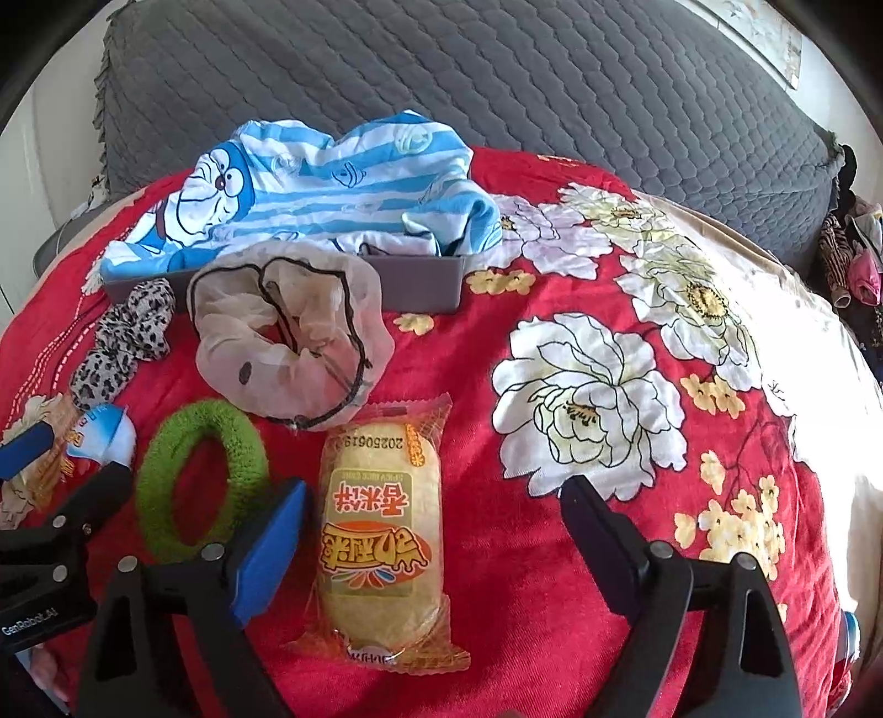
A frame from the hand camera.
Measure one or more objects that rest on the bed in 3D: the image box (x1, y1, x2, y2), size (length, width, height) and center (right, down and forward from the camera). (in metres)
packaged rice cracker: [295, 395, 470, 674]; [0.098, 0.049, 0.022]; [-0.020, 0.053, 0.101] m

